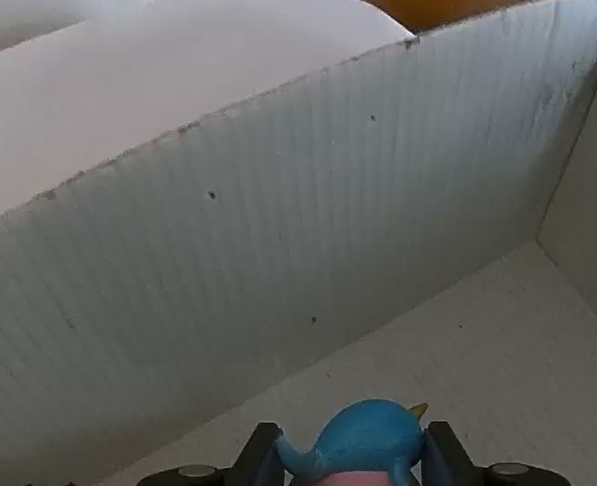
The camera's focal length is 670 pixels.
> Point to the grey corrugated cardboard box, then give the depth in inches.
(197, 239), 5 inches
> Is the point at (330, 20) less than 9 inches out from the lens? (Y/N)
N.
